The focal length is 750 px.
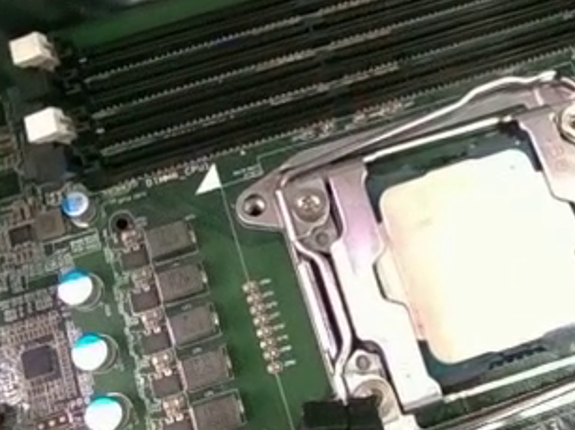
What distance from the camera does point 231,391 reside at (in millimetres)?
170

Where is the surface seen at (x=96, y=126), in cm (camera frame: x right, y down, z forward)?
(-4.7, -2.2, 18.3)

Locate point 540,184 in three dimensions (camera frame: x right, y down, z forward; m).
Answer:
(0.060, -0.008, 0.176)

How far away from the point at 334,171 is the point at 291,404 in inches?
2.16

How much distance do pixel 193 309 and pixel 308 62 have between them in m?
0.068

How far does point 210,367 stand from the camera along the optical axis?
0.551 feet

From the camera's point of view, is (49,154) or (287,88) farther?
(287,88)

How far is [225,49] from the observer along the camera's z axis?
0.621 feet

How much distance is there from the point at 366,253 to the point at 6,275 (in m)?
0.086

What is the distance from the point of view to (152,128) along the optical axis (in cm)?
18.6

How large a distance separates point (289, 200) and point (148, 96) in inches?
1.82

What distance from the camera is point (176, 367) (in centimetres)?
17.4

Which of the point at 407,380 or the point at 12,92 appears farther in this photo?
the point at 12,92

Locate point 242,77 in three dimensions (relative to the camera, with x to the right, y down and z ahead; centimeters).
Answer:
(-1.1, -3.5, 18.8)

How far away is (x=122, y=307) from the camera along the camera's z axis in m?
0.178

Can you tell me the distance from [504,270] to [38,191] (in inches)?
4.47

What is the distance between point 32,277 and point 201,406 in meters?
0.052

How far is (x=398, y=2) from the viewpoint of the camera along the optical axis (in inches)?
7.55

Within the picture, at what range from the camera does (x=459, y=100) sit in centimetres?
18.7

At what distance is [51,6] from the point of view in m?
0.186
